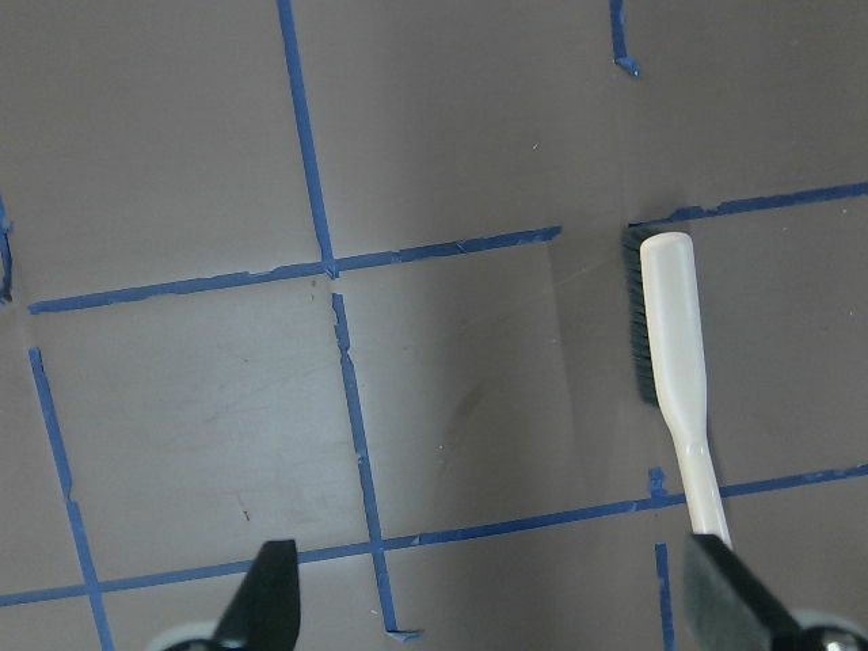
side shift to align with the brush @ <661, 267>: right 5.8 inches
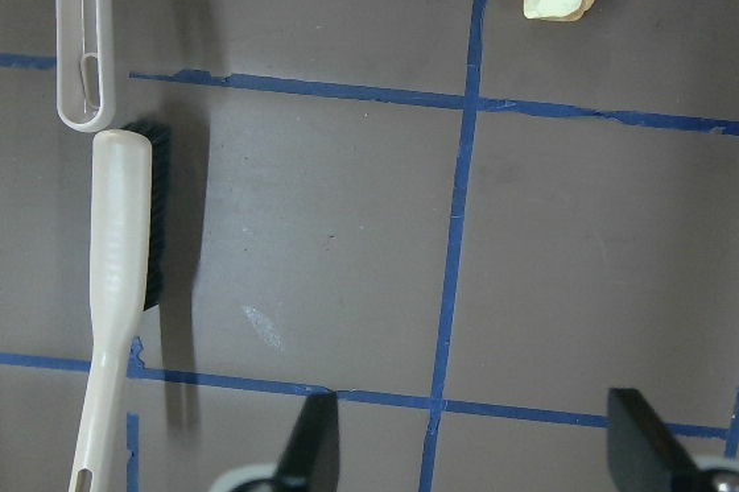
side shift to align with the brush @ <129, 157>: left 8.1 inches
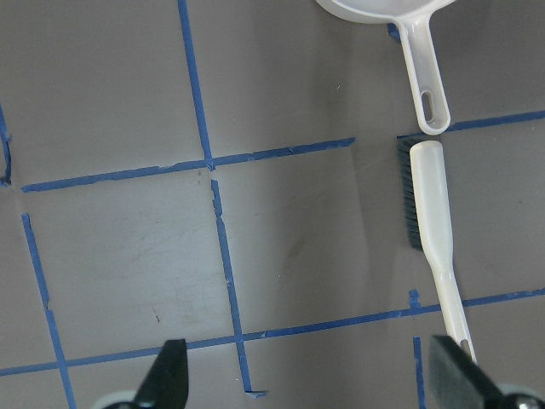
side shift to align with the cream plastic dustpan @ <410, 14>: right 5.7 inches
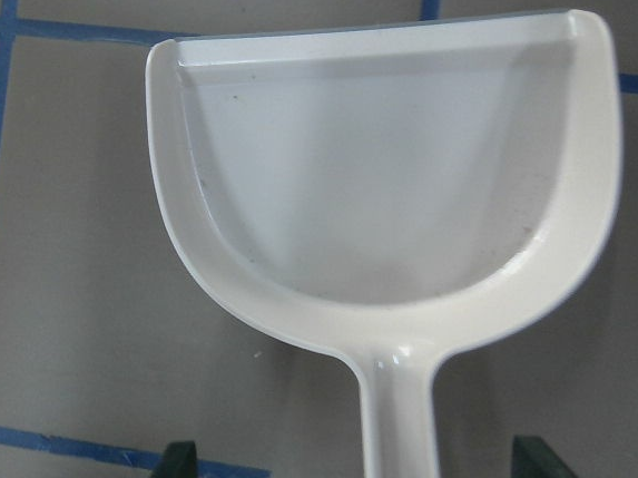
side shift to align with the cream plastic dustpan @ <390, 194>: right 1.1 inches
